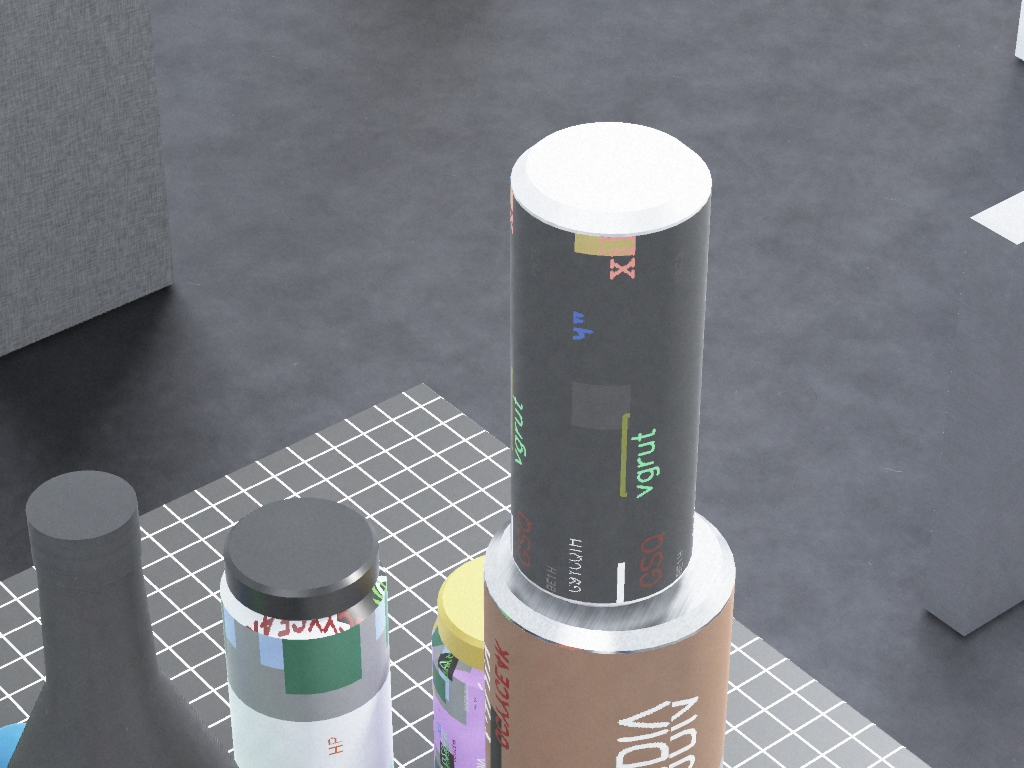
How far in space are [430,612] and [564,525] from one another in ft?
1.33

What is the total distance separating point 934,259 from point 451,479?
5.924 ft

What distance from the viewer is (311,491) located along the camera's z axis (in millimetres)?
1203

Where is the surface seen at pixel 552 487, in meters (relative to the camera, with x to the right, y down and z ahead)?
(0.011, 0.029, 0.731)

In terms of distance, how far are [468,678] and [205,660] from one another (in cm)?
16.8

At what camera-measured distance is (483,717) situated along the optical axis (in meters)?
0.99

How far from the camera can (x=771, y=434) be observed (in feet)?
8.79

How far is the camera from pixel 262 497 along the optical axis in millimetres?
1200

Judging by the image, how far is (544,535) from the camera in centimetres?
74.4

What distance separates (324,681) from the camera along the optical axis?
97.6cm

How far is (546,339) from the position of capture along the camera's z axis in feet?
2.31

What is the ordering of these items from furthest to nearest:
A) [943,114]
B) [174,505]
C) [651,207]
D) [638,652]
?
[943,114] → [174,505] → [638,652] → [651,207]

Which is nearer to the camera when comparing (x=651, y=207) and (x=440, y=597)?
(x=651, y=207)

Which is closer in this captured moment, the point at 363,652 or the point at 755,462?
the point at 363,652

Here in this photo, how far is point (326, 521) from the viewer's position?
98.5cm

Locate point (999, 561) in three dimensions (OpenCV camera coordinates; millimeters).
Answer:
(443, 161, 2405)

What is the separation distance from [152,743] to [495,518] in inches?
17.67
